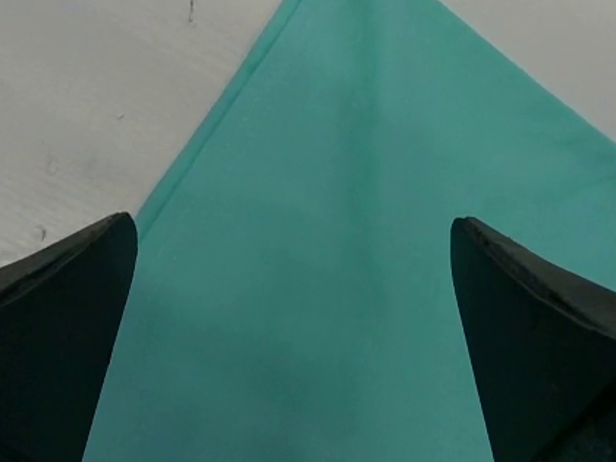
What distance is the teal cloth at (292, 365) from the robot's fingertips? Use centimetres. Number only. 10.6
